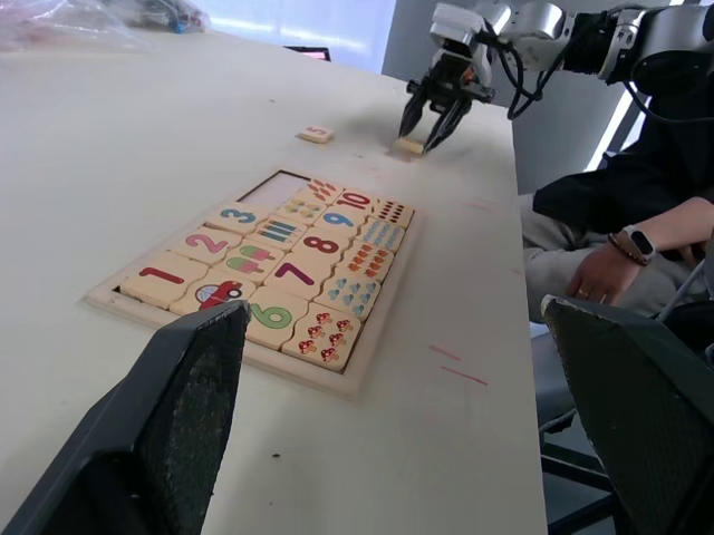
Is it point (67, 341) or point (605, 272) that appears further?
point (605, 272)

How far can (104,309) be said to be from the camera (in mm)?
189

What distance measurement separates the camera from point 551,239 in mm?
1041

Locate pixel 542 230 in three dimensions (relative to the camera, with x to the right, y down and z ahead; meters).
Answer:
(0.447, -0.090, 1.048)

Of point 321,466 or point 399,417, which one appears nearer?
point 321,466

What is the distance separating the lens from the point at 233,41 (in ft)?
2.56

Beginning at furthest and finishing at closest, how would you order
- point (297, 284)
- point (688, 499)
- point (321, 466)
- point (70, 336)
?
point (297, 284) > point (70, 336) > point (321, 466) > point (688, 499)

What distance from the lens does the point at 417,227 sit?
318 mm

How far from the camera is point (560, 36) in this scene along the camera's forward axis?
0.46m

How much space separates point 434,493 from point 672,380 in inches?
4.32

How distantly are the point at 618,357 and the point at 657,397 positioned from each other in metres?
0.01

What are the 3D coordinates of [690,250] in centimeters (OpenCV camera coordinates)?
(64.2, -3.3, 83.1)

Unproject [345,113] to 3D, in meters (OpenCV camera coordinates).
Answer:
(-0.014, -0.190, 0.539)

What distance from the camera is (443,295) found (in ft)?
0.84

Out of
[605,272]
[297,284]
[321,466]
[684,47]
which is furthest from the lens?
[605,272]

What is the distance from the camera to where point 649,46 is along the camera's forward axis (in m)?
0.43

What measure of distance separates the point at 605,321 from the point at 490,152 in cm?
47.9

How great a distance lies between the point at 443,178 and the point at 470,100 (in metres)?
0.12

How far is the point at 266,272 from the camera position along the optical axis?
0.23 m

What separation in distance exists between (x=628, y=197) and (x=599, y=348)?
1020mm

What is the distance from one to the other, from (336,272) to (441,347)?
0.232 feet

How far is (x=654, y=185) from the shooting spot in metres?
0.91

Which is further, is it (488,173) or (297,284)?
(488,173)
